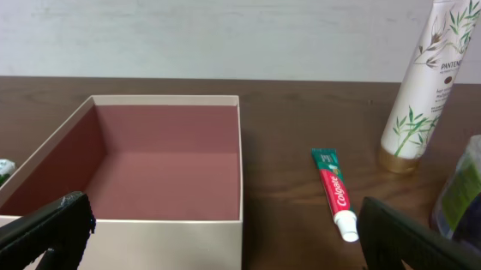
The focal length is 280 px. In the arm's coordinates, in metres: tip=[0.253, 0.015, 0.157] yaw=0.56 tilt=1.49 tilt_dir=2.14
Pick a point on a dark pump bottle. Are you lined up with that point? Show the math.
Dark pump bottle: pixel (467, 189)
Spot straight below the gripper: below the picture
Offset right in the picture ≈ 0.201 m
Offset up in the picture ≈ 0.110 m
Picture right, in the arm's axes = (cos(yaw), sin(yaw)) = (cos(0.56), sin(0.56)) = (0.847, 0.531)
Picture up, in the arm's axes = (-sin(yaw), cos(yaw)) = (-0.531, 0.847)
Move = offset right × picture right + offset up × picture up = 0.201 × (0.847, 0.531) + 0.110 × (-0.531, 0.847) = (0.112, 0.200) m
Target = tip + move = (0.253, 0.015) + (0.112, 0.200) = (0.365, 0.215) m
Length of the move = √(0.112² + 0.200²) = 0.229 m
Lined up (within 0.02 m)? 0.229 ≥ 0.02, so no
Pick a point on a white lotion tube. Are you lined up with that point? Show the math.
White lotion tube: pixel (424, 75)
Spot straight below the gripper: below the picture
Offset right in the picture ≈ 0.209 m
Offset up in the picture ≈ 0.210 m
Picture right, in the arm's axes = (cos(yaw), sin(yaw)) = (cos(0.56), sin(0.56)) = (0.847, 0.531)
Picture up, in the arm's axes = (-sin(yaw), cos(yaw)) = (-0.531, 0.847)
Move = offset right × picture right + offset up × picture up = 0.209 × (0.847, 0.531) + 0.210 × (-0.531, 0.847) = (0.066, 0.289) m
Target = tip + move = (0.253, 0.015) + (0.066, 0.289) = (0.319, 0.304) m
Length of the move = √(0.066² + 0.289²) = 0.296 m
Lined up (within 0.02 m)? 0.296 ≥ 0.02, so no
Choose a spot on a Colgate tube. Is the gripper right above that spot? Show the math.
Colgate tube: pixel (333, 194)
Spot straight below the gripper: below the picture
Offset right in the picture ≈ 0.112 m
Offset up in the picture ≈ 0.159 m
Picture right, in the arm's axes = (cos(yaw), sin(yaw)) = (cos(0.56), sin(0.56)) = (0.847, 0.531)
Picture up, in the arm's axes = (-sin(yaw), cos(yaw)) = (-0.531, 0.847)
Move = offset right × picture right + offset up × picture up = 0.112 × (0.847, 0.531) + 0.159 × (-0.531, 0.847) = (0.010, 0.194) m
Target = tip + move = (0.253, 0.015) + (0.010, 0.194) = (0.263, 0.209) m
Length of the move = √(0.010² + 0.194²) = 0.194 m
Lined up (within 0.02 m)? 0.194 ≥ 0.02, so no
